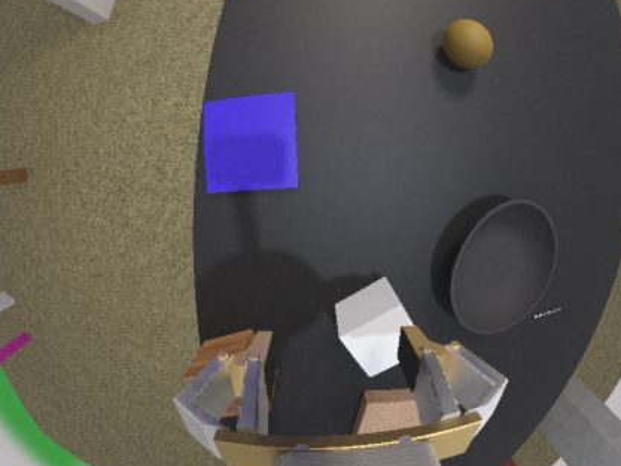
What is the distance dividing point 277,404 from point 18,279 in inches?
103.91

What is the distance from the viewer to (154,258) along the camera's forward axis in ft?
3.941

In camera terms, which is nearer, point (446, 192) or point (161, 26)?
point (446, 192)

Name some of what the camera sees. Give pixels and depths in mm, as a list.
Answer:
- block (373, 326): 182 mm
- ball (468, 43): 142 mm
- box (386, 411): 243 mm
- bowl (504, 267): 218 mm
- tile (250, 143): 197 mm

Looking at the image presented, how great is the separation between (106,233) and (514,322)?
161.9 cm

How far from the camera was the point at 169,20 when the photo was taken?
0.912m

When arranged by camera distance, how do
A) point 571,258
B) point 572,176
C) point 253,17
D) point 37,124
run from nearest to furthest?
1. point 253,17
2. point 572,176
3. point 571,258
4. point 37,124

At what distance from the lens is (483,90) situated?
0.600 ft

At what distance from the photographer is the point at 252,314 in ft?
0.781

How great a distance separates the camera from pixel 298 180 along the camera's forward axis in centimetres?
20.8

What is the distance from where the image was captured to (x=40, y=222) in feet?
3.891

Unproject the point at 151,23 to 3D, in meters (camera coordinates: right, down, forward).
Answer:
(-0.821, -1.031, 0.912)

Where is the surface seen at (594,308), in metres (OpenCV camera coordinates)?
(0.426, 0.126, 0.238)

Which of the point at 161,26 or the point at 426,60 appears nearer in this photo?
the point at 426,60

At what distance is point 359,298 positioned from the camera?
8.58 inches

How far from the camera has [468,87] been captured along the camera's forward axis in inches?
7.22

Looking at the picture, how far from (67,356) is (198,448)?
131.0 centimetres

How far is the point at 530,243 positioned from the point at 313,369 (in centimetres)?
25.0
